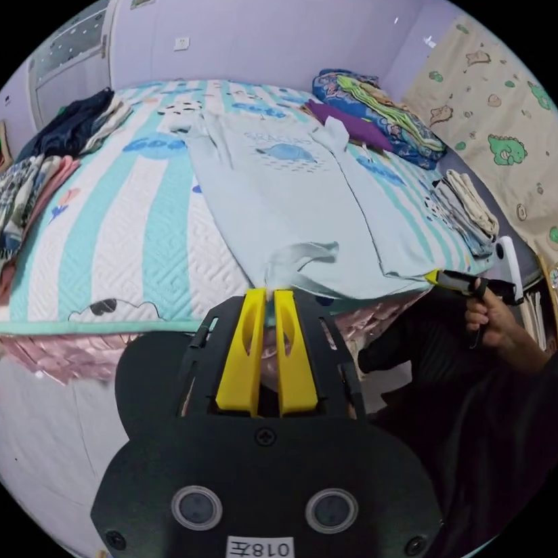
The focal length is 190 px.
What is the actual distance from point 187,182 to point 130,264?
0.179 meters

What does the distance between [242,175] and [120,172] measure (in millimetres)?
260

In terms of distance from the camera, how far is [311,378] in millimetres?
69

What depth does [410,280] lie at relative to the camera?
1.143ft

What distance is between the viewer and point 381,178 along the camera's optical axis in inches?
21.07

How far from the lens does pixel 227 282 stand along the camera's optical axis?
23.6 cm

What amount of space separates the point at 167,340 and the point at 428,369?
48.8 cm

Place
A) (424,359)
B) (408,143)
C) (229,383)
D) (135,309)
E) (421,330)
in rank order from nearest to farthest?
(229,383)
(135,309)
(424,359)
(421,330)
(408,143)

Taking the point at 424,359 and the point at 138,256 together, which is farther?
the point at 424,359

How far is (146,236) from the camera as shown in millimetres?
227

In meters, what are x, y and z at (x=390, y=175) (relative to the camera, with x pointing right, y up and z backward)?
(0.419, 0.395, -0.589)

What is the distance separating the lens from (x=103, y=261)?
0.637ft

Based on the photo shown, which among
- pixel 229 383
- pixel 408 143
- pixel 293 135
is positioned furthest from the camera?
pixel 408 143

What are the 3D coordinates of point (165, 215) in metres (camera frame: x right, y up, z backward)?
(-0.171, 0.098, -0.250)

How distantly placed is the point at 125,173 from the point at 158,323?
32.0 centimetres

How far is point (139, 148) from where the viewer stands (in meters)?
0.319

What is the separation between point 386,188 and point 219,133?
501mm

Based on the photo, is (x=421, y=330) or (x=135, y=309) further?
(x=421, y=330)

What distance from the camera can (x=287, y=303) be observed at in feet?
0.367

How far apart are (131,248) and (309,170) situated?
39.8 cm

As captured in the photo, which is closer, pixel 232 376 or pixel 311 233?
pixel 232 376

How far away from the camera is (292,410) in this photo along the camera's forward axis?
5.8 centimetres

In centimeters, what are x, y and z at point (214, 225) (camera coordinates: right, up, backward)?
(-9.3, 7.7, -26.0)
